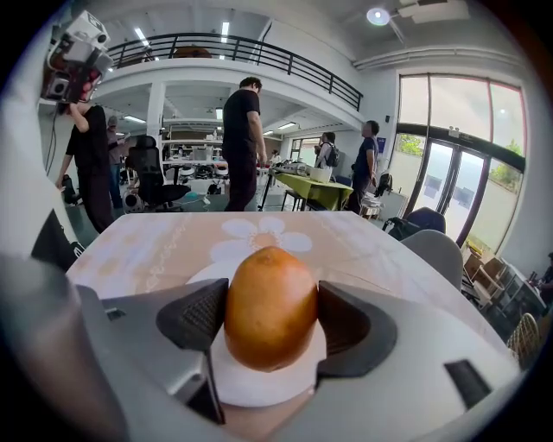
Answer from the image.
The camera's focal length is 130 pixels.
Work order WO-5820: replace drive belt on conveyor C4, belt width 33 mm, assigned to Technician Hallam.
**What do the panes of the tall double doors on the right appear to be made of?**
The panes of the doors appear to be made of glass.

**Point 327,123 or the yellow-green table at 322,190: which one is farther away from the camera? Reply in plain English.**
Of point 327,123 and the yellow-green table at 322,190, the one farther from the camera is point 327,123.

**What's the distance from my viewpoint to point 352,213? Reply in plain English.**
As far as I can tell, point 352,213 is 41.8 centimetres from the camera.

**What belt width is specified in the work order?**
The specified belt width is 33 mm.

**What's the camera depth reading for point 342,274? Reply in plain English.**
Along the camera's viewing axis, point 342,274 is 17.1 centimetres out.

**distance camera point 287,243
Reply in plain English.**
Point 287,243 appears at a camera distance of 22.8 centimetres.

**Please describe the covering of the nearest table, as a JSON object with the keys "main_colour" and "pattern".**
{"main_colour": "beige", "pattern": "floral"}

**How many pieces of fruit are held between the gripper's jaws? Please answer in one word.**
One

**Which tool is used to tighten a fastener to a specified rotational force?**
A torque wrench

